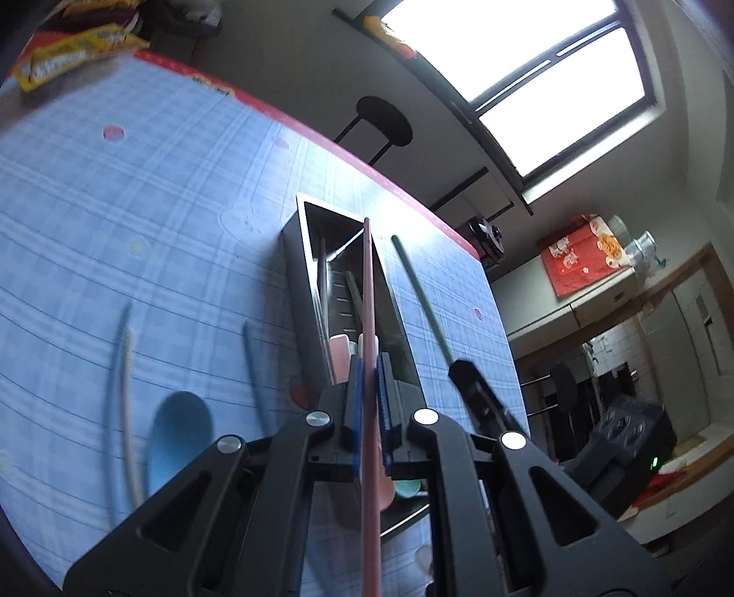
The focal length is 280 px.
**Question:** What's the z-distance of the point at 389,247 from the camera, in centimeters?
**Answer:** Maybe 39.1cm.

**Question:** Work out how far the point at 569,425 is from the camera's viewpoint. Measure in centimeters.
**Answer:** 249.5cm, roughly.

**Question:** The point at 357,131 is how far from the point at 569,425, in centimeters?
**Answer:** Approximately 366.8cm.

